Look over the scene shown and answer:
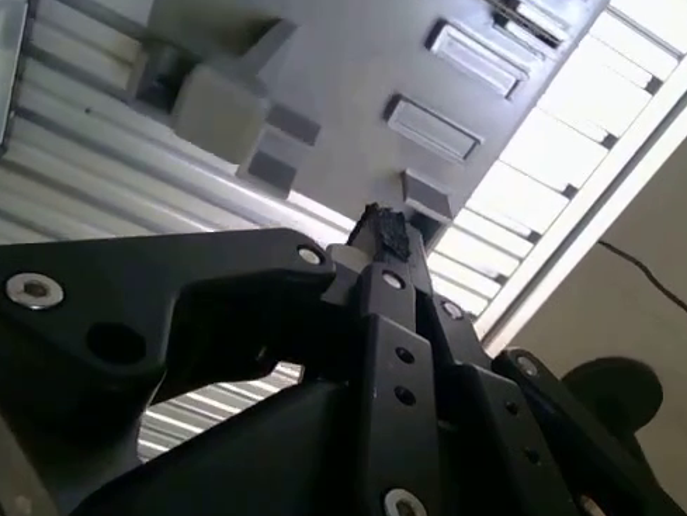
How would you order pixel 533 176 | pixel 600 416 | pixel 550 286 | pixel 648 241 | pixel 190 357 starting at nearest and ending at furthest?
1. pixel 190 357
2. pixel 533 176
3. pixel 550 286
4. pixel 648 241
5. pixel 600 416

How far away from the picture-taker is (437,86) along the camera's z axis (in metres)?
0.323

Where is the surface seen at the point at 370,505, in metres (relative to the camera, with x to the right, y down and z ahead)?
(0.003, 0.027, 0.061)

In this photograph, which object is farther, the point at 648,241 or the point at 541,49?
the point at 648,241

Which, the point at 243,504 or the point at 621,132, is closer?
the point at 243,504

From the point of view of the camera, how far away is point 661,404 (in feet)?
4.948

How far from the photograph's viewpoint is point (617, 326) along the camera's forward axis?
1394 millimetres

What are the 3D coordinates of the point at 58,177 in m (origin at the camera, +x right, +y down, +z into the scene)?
(-0.188, -0.053, 0.374)

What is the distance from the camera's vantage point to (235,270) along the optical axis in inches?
3.69

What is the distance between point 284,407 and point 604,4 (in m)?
0.307

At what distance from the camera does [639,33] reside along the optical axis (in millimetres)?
310

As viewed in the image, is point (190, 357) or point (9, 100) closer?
point (190, 357)

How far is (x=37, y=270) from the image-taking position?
0.243ft

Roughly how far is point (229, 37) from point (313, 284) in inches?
10.05

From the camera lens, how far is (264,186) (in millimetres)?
323

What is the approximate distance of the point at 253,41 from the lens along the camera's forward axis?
31.8 cm

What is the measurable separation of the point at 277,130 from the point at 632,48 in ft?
0.689

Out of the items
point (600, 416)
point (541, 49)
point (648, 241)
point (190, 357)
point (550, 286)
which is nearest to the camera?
point (190, 357)

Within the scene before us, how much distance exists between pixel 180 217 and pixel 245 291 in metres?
0.308

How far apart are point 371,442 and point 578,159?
32.8cm

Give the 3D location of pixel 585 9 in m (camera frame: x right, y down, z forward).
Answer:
(0.131, -0.135, 0.295)

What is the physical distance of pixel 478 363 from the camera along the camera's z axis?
0.107 m

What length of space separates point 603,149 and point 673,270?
1150 millimetres
